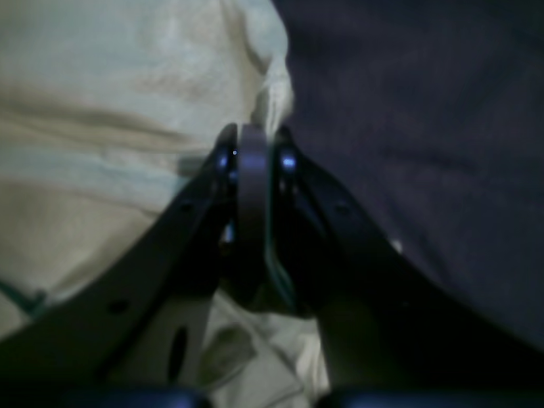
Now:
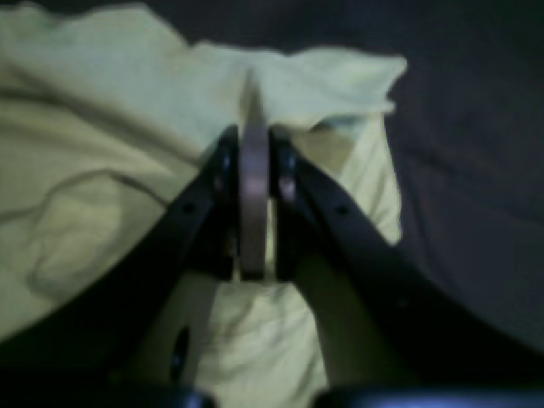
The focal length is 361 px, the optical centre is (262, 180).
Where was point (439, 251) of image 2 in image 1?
[477, 293]
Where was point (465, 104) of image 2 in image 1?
[482, 71]
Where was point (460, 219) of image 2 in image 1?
[503, 241]
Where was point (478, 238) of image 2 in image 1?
[537, 264]
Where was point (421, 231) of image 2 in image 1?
[444, 270]
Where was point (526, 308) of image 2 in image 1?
out of view
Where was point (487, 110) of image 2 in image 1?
[520, 73]
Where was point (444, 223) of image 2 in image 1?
[479, 252]
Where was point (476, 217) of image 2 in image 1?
[529, 234]
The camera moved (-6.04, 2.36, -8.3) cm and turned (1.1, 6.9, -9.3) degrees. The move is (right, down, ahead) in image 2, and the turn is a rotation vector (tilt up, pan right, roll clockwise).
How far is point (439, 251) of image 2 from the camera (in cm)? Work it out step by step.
Match in image 1: (477, 293)
Lens distortion: small
Without the rotation = (477, 293) rotated by (-1.1, -6.9, 9.3) degrees = (403, 322)
Shift in y = 322 − 251 = 71 px
Pixels from centre = 322 − 180 = 142 px
Depth = (focal length × move down − pixels from centre × move ahead) / shift = (361 × 2.36 − 142 × (-8.3)) / 71 = (851.96 − (-1178.6)) / 71 = 2030.56 / 71 = 28.6 cm
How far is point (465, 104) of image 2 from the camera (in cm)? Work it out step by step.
Match in image 1: (482, 71)
Lens distortion: small
Without the rotation = (482, 71) rotated by (-1.1, -6.9, 9.3) degrees = (438, 116)
Shift in x = 438 − 465 = -27 px
Pixels from centre = 438 − 262 = 176 px
Depth = (focal length × move right − pixels from centre × move ahead) / shift = (361 × (-6.04) − 176 × (-8.3)) / (-27) = (-2180.44 − (-1460.8)) / (-27) = -719.64 / (-27) = 26.7 cm
